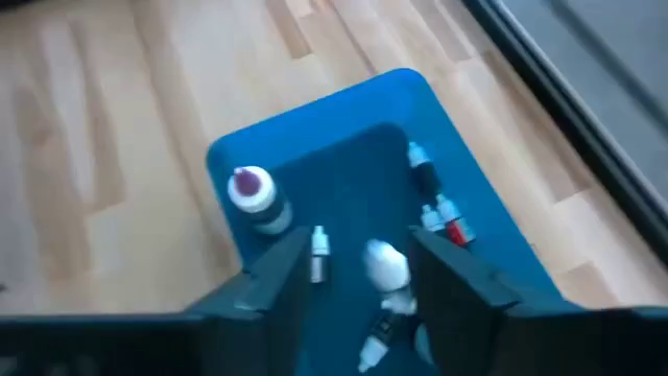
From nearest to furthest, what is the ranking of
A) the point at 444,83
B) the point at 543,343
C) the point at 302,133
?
the point at 543,343 → the point at 302,133 → the point at 444,83

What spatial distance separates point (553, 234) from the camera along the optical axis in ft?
1.005

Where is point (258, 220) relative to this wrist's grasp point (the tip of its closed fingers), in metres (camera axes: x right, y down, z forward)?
(-0.064, 0.006, 0.136)

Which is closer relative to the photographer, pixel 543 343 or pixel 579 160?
pixel 543 343

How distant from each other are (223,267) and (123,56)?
0.879 ft

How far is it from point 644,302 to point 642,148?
0.148 metres

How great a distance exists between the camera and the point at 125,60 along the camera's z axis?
14.76 inches

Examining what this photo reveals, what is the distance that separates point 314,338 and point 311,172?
0.478 ft

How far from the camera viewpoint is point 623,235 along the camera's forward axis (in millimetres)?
305

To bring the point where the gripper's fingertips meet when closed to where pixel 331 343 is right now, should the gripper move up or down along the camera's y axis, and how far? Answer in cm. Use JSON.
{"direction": "down", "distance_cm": 10.8}

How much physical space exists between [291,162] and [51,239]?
22.7cm

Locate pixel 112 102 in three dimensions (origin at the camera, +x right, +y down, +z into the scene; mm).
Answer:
(-231, -88, 355)

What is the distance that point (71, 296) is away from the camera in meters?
0.287

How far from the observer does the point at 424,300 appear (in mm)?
90

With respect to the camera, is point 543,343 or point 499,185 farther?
point 499,185

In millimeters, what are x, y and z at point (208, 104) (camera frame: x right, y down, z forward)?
(-129, -85, 354)

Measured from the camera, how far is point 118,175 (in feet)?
1.069

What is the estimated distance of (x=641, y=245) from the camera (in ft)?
0.991

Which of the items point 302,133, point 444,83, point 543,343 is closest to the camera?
point 543,343

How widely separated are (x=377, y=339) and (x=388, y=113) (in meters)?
0.198

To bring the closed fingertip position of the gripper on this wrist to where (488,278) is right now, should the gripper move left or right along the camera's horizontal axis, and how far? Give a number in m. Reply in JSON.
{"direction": "right", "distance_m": 0.022}

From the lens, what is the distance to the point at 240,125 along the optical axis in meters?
0.346

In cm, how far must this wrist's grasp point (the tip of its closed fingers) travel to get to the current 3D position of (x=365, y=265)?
19.4

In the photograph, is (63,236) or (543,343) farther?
(63,236)

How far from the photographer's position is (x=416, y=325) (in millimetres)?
268

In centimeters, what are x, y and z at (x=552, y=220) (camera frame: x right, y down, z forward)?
(20.2, 3.1, 31.1)

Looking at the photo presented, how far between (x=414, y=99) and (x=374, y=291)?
0.572 feet
